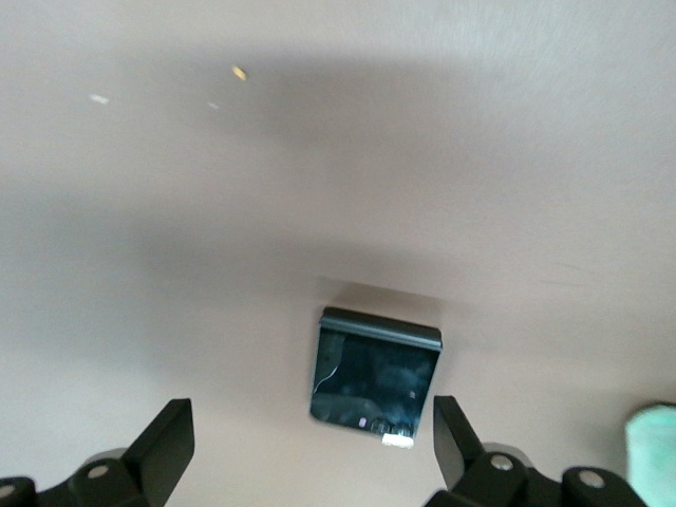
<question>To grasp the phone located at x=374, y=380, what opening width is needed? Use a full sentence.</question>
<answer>To fit around the phone located at x=374, y=380, the fingers should spread 2.7 in.</answer>
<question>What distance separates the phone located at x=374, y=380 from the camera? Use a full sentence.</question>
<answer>The distance from the camera to the phone located at x=374, y=380 is 9.9 in.</answer>
